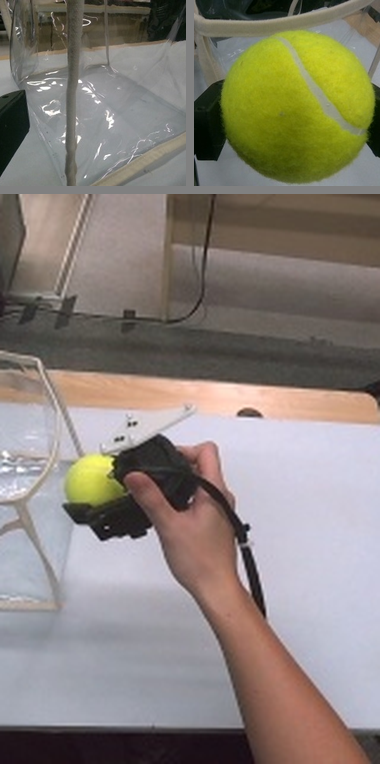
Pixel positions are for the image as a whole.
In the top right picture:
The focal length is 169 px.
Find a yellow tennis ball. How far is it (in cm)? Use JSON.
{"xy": [296, 105], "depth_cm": 5.9}
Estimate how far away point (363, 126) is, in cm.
6.7
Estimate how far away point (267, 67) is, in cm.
6.3
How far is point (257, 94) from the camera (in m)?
0.063
